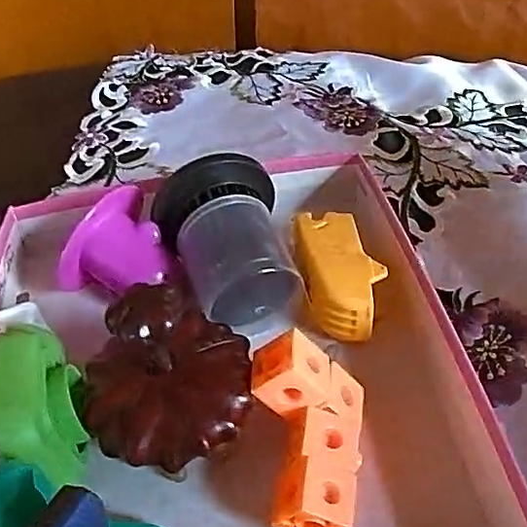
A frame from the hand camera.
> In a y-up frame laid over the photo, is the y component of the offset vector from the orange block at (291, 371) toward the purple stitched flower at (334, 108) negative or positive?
Positive.
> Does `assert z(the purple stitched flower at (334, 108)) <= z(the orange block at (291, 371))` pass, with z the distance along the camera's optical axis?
No.
